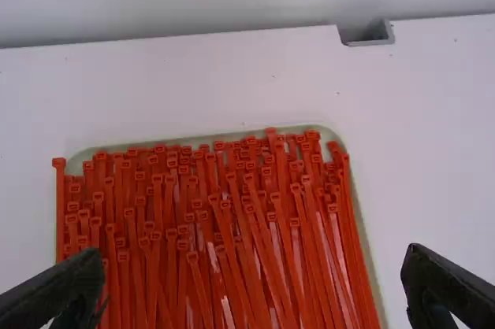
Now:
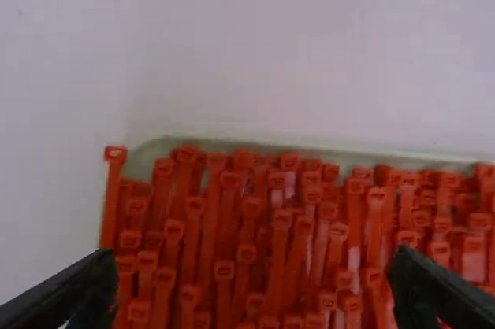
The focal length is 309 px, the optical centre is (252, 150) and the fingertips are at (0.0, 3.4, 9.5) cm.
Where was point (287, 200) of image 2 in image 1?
[161, 169]
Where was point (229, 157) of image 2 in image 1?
[125, 153]
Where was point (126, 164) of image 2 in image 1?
[66, 167]
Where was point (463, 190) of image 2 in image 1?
[263, 145]
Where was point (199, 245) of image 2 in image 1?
[114, 203]
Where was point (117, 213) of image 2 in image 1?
[64, 193]
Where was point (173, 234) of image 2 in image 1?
[98, 199]
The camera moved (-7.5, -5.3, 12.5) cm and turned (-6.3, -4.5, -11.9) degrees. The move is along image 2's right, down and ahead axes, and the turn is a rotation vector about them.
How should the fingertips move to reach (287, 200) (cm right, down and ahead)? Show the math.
Same point in image 1: (161, 169)
Lens distortion: small
Corrected for the turn = (161, 169) rotated by (6.3, 4.5, 11.9) degrees = (188, 119)
Parallax in x = 188 - 287 = -99 px
Pixels from centre = 188 - 252 = -64 px
Depth = (focal length × move right - pixels from centre × move ahead) / parallax = (309 × (-7.5) - (-64) × 12.5) / (-99) = (-2317.5 - (-800)) / (-99) = -1517.5 / (-99) = 15.3 cm
Right of the camera = (x - centre x) × depth / focal length = (287 - 252) × 15.3 / 309 = 1.7 cm
Down from the camera = (y - centre y) × depth / focal length = (200 - 150) × 15.3 / 309 = 2.5 cm
From the fingertips = (right, down, depth) - fingertips = (1.7, 2.5, 15.3) - (0.0, 3.4, 9.5) = (1.7, -0.9, 5.8) cm
Would closing now pinch that exact spot? no
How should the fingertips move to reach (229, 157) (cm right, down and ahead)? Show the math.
Same point in image 1: (125, 153)
Lens distortion: small
Corrected for the turn = (125, 153) rotated by (6.3, 4.5, 11.9) degrees = (157, 96)
Parallax in x = 157 - 229 = -72 px
Pixels from centre = 157 - 252 = -95 px
Depth = (focal length × move right - pixels from centre × move ahead) / parallax = (309 × (-7.5) - (-95) × 12.5) / (-72) = (-2317.5 - (-1187.5)) / (-72) = -1130 / (-72) = 15.7 cm
Right of the camera = (x - centre x) × depth / focal length = (229 - 252) × 15.7 / 309 = -1.2 cm
Down from the camera = (y - centre y) × depth / focal length = (157 - 150) × 15.7 / 309 = 0.4 cm
From the fingertips = (right, down, depth) - fingertips = (-1.2, 0.4, 15.7) - (0.0, 3.4, 9.5) = (-1.2, -3.0, 6.2) cm
Would closing now pinch that exact spot? no
